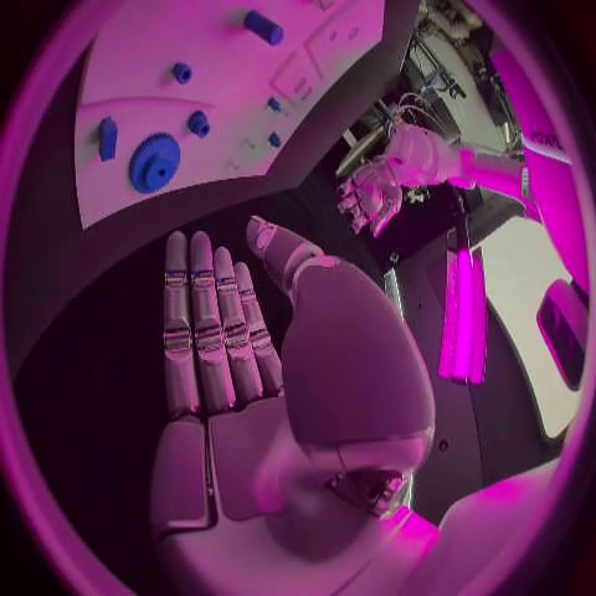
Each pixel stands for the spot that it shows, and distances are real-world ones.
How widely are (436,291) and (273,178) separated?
2438 mm

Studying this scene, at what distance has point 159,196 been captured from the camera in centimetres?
17.3

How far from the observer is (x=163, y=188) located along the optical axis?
0.166 m

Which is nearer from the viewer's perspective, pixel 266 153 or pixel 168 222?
pixel 168 222

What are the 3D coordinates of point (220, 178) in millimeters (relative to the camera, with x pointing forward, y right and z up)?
(262, -135, 178)

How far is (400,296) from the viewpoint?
2.295 m

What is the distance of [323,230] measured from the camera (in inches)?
64.04

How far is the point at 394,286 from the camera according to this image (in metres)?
2.528

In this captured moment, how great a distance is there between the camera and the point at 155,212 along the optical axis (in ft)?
0.624

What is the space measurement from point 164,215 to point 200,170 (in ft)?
0.275

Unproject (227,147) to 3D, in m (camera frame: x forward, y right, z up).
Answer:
(0.210, -0.103, 0.190)

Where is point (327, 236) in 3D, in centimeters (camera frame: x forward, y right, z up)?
(163.8, 33.9, 50.5)

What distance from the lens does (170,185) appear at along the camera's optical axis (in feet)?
0.573

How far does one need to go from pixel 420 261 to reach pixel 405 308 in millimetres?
839

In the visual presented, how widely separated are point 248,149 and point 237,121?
0.081 metres

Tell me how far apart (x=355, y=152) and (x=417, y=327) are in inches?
69.76

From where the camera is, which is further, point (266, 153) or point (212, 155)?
point (266, 153)

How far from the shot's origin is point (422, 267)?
2.215 metres

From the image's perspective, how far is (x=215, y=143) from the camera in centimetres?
18.4

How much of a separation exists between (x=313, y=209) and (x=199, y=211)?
1507 mm
